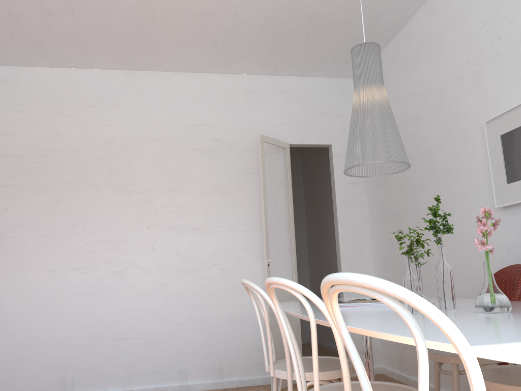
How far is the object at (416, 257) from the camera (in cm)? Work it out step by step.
Edge pixels: (401, 230), (429, 301)
Real span ≈ 26.0 cm
Apparent span = √((429 - 401)² + (301 - 230)²) = 76 px
Focal length ≈ 450 px
Depth = focal length · real span / apparent span = 450 · 26.0 / 76 = 153.9 cm
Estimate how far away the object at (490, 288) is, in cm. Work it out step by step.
Edge pixels: (490, 208), (489, 312)
Real span ≈ 34.4 cm
Apparent span = √((490 - 489)² + (312 - 208)²) = 104 px
Depth = focal length · real span / apparent span = 450 · 34.4 / 104 = 148.8 cm
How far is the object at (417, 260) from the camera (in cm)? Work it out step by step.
Edge pixels: (419, 227), (420, 296)
Real span ≈ 25.9 cm
Apparent span = √((420 - 419)² + (296 - 227)²) = 69 px
Depth = focal length · real span / apparent span = 450 · 25.9 / 69 = 168.9 cm
